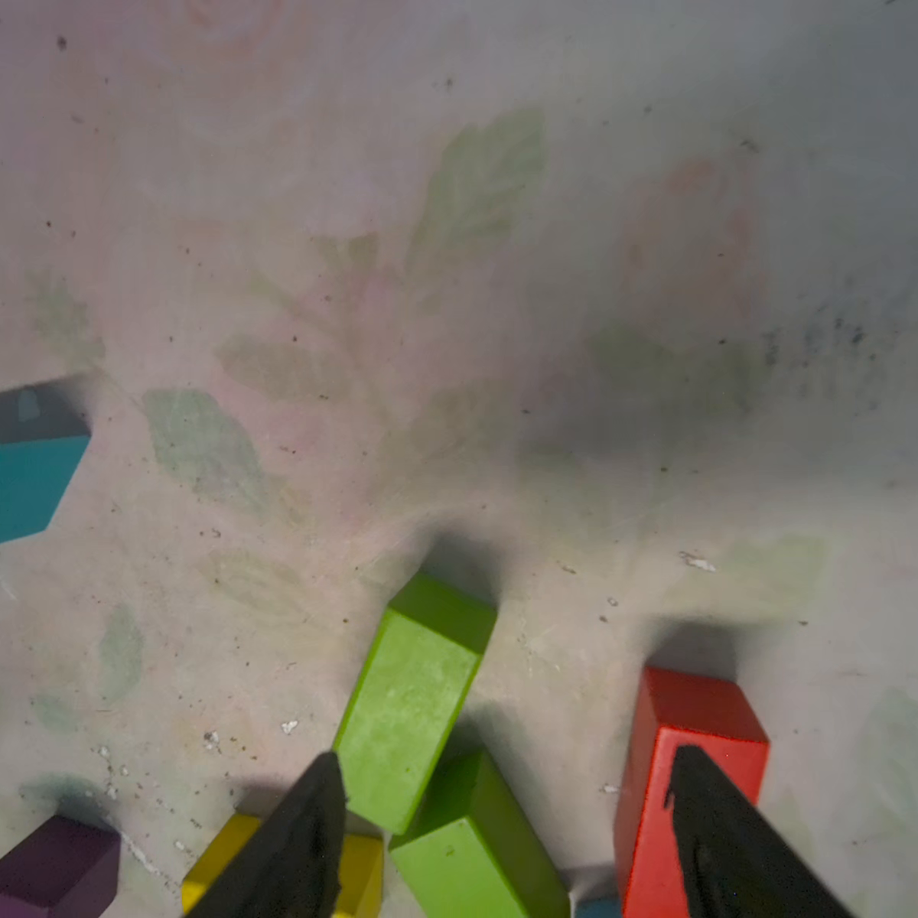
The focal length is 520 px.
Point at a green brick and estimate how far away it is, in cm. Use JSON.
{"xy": [425, 655], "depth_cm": 14.2}
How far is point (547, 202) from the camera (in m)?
0.149
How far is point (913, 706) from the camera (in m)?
0.157
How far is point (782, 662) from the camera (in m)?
0.160
